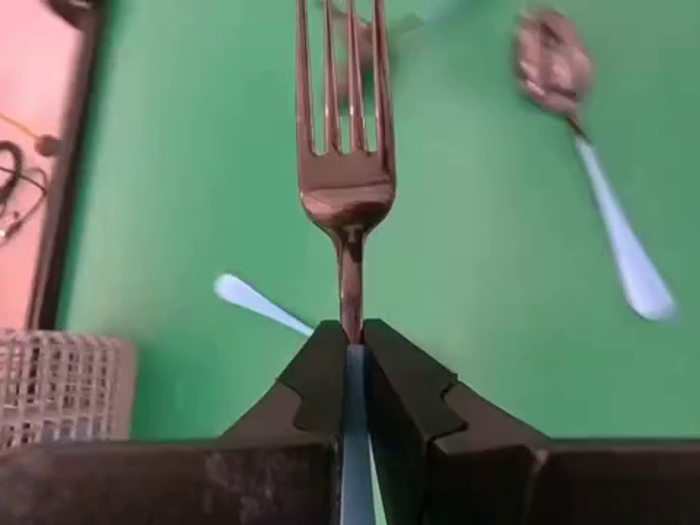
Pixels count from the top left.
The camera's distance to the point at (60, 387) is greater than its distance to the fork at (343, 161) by 8.2 inches.
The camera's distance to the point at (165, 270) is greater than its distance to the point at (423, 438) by 13.5 inches.
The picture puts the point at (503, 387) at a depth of 11.6 inches.
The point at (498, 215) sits 12.6 inches from the camera.
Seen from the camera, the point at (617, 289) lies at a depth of 11.3 inches.
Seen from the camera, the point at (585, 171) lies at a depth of 12.1 inches.
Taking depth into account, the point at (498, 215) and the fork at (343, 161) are 9.1 inches apart.
